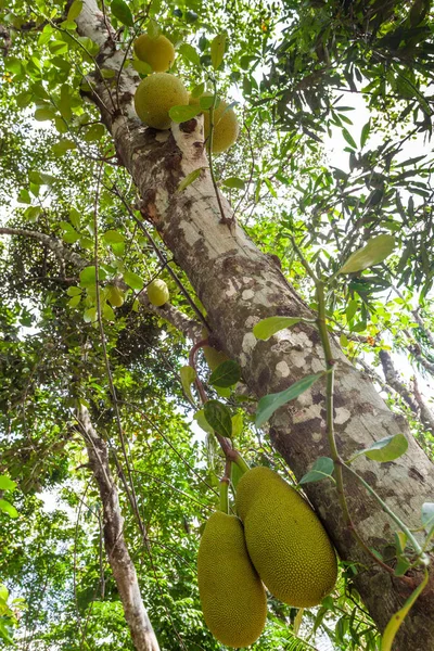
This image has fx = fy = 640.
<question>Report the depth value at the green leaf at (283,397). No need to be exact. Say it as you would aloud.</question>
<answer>four feet</answer>
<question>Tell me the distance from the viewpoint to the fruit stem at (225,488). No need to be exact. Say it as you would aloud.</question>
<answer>six feet</answer>
